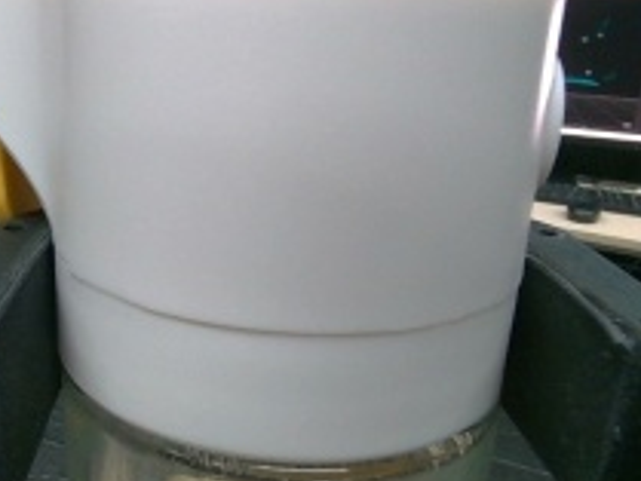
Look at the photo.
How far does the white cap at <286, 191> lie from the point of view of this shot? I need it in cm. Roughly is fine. roughly 6 cm
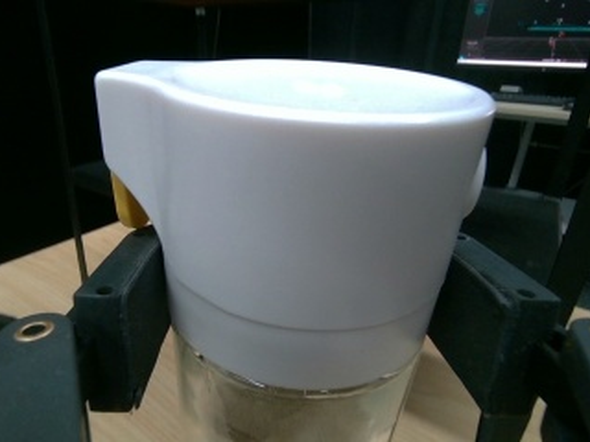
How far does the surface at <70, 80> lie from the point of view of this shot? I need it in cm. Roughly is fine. roughly 105 cm
